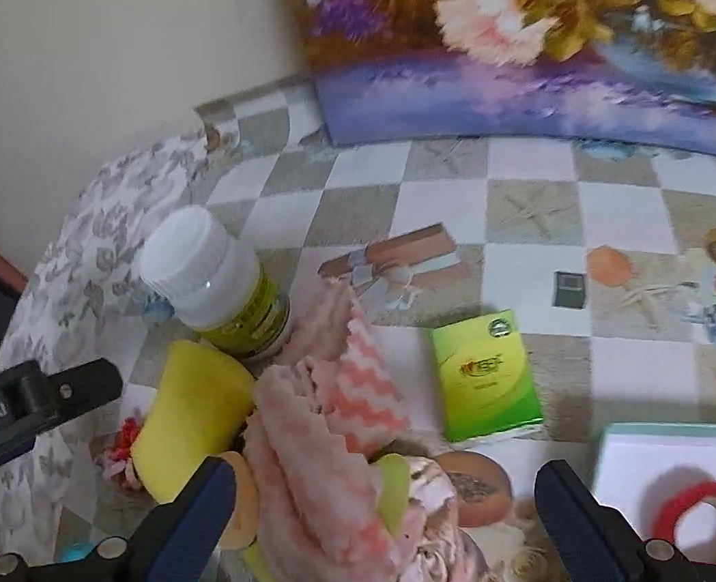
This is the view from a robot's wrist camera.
A string stretched from point (x=185, y=127) to point (x=647, y=89) would measure 54.4 cm.
Along the optical axis, point (x=442, y=375) is offset behind point (x=285, y=512) by 4.3 cm.
Along the camera's viewing axis, point (x=647, y=89) is 24.1 cm out.
The depth of point (x=510, y=558) is 16.5 cm.
